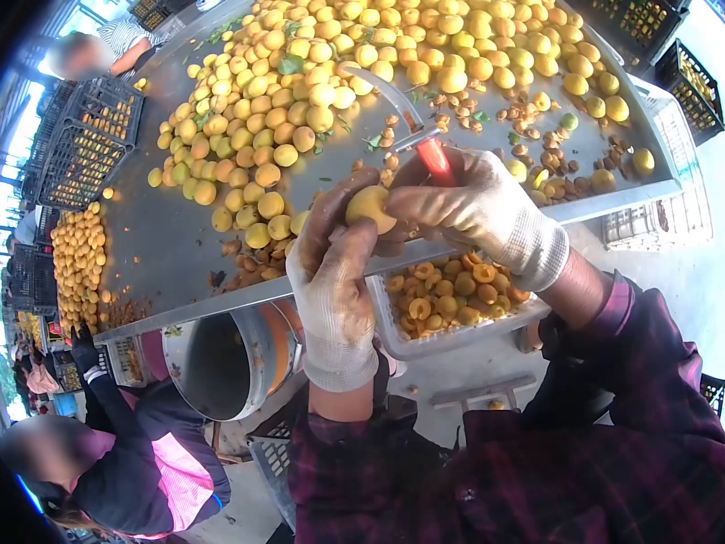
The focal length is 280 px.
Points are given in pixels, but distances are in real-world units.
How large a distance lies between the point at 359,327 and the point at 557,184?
358mm

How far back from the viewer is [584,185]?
297 millimetres

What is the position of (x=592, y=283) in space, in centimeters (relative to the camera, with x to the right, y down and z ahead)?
(18.1, 1.0, 16.4)

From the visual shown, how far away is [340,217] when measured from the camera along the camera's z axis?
0.704ft

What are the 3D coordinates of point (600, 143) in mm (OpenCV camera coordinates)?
(399, -222, 304)

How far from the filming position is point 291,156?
41.4 centimetres

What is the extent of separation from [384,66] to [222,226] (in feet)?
1.27

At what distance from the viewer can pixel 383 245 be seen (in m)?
0.24

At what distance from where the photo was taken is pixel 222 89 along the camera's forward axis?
447 millimetres

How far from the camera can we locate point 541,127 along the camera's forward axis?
13.38 inches

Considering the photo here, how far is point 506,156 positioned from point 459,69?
0.553ft

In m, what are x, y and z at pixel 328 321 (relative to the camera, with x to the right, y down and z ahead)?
(-0.022, 0.032, 0.177)

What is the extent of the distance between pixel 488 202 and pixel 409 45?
0.41 m

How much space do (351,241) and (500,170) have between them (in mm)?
120

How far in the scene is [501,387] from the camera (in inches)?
27.08

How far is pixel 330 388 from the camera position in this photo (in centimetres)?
19.2

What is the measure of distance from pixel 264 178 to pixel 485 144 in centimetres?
35.2

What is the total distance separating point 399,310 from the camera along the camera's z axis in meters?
0.65
